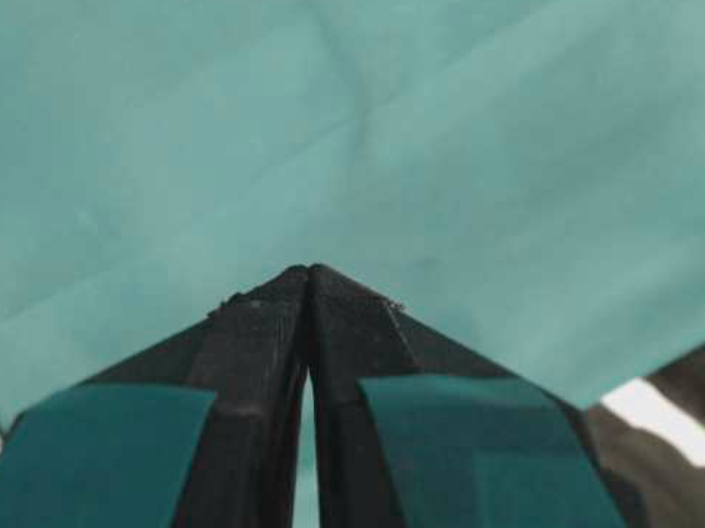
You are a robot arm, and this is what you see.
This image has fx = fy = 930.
Input: Find which of pixel (81,101) and pixel (676,61) lies farther from the camera. Reply in plain English.
Output: Measured from the camera, the farther of pixel (81,101) and pixel (676,61) is pixel (676,61).
Input: how far is it pixel (676,61) to pixel (278,110)
[centimeters] A rough figure will do. Reply in plain English.
Output: The straight-line distance between pixel (676,61) and pixel (278,110) is 21cm.
Input: What's the depth to pixel (457,210), in centimeters? A rough figure will do. Reply in plain English.
Output: The depth at pixel (457,210) is 49cm.
Input: Depth reading at pixel (278,110), in centimeters? A rough figure will do. Reply in plain English.
Output: The estimated depth of pixel (278,110) from the camera is 44cm.
Input: Camera-to-pixel (82,225) range, in centimeters? A rough figure will do. Reply in plain English.
Output: The distance between the camera and pixel (82,225) comes out to 44cm.
